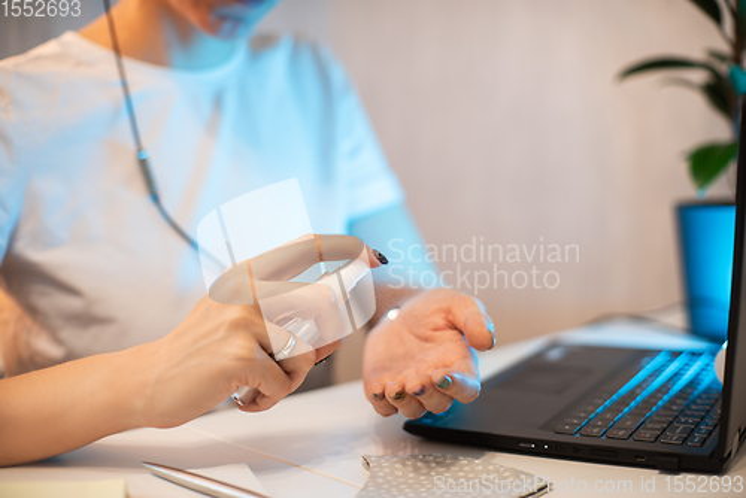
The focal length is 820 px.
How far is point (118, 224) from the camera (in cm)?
74.4
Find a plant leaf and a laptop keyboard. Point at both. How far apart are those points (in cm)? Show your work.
Plant leaf: at (666, 66), depth ≈ 105.9 cm
Laptop keyboard: at (655, 404), depth ≈ 59.6 cm
Gap across the image ≈ 39.0 cm
Depth gap = 105.9 - 59.6 = 46.3 cm
Straight-line distance = √(gap across the image² + depth gap²) = √(39.0² + 46.3²) = 60.5 cm
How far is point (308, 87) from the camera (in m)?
0.916
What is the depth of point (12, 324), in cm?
70.8
